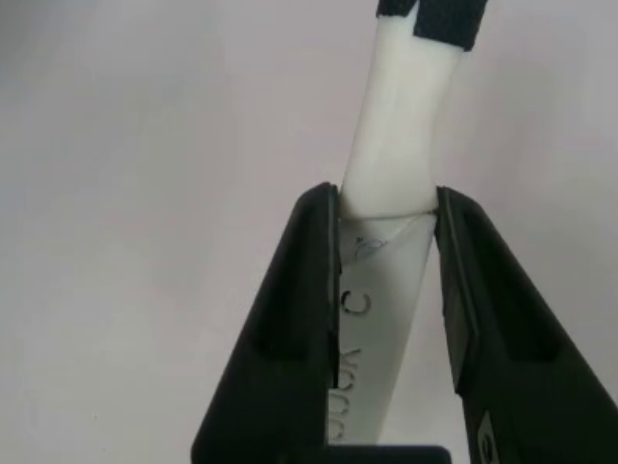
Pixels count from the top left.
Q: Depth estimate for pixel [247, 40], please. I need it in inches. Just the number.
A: 11.8
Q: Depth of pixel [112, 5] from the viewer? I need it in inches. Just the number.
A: 12.0
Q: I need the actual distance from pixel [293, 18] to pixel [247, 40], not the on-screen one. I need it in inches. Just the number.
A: 1.2
